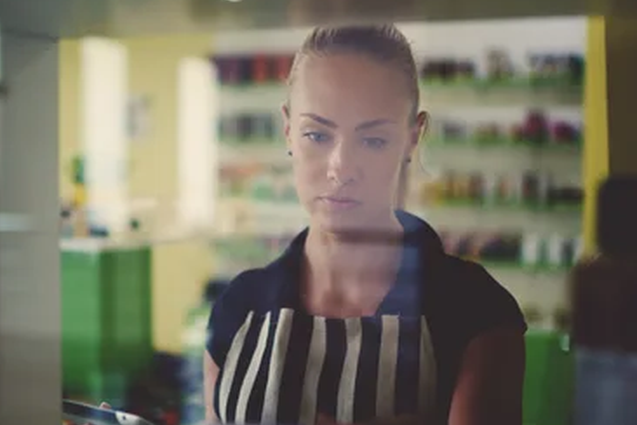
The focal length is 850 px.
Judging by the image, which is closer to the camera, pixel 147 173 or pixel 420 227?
pixel 420 227

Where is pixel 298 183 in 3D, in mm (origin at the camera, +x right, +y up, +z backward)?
(-25, 35, -1033)

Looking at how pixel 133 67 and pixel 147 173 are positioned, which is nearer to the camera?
pixel 133 67

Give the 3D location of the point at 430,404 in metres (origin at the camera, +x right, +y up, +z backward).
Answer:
(0.14, -0.24, -1.05)

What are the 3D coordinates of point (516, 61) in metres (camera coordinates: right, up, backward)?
(0.85, 0.65, -3.68)

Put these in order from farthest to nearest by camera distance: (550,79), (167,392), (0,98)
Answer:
(550,79) > (167,392) > (0,98)

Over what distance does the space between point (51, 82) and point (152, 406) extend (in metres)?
0.47

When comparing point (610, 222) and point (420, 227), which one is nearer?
point (610, 222)

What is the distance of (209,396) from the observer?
1130 millimetres

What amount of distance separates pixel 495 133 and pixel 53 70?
2968 mm

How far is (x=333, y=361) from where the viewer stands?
3.44ft

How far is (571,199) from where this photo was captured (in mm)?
3164

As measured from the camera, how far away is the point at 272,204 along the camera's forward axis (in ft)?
4.22

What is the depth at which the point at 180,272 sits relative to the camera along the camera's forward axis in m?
1.48

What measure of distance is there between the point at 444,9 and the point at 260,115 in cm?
71

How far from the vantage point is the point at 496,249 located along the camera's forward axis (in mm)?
3599

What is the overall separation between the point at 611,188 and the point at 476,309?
0.48 metres

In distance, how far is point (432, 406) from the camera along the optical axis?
1.04 meters

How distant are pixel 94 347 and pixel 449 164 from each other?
2.79 metres

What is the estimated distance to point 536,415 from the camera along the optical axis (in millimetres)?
1142

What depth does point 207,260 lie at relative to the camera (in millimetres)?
1470

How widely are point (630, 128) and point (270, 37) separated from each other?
472mm

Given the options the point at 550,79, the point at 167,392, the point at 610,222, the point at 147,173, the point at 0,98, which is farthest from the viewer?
the point at 550,79
